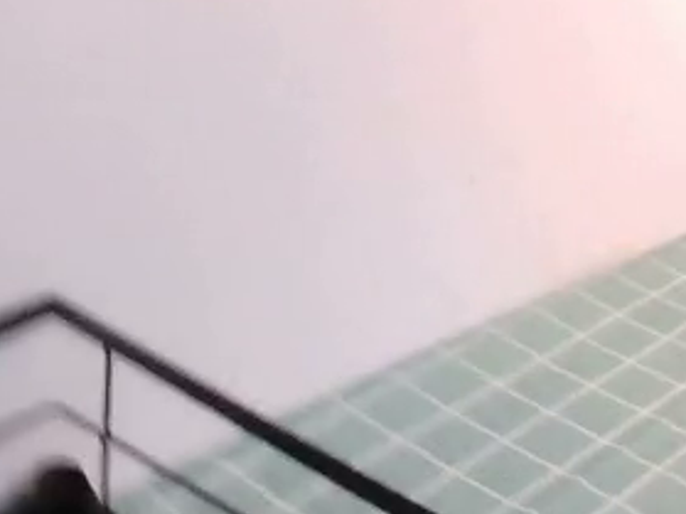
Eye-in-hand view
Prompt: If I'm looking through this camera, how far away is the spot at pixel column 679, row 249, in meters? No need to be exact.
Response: roughly 1.15 m

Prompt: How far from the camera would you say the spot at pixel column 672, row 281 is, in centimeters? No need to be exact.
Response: roughly 109 cm

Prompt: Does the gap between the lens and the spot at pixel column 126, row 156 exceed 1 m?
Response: no

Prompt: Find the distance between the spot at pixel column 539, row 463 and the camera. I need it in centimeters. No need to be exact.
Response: roughly 84 cm

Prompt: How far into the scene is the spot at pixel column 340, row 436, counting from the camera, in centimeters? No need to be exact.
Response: roughly 83 cm

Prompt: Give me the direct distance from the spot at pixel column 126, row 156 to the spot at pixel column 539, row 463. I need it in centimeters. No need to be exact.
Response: roughly 30 cm

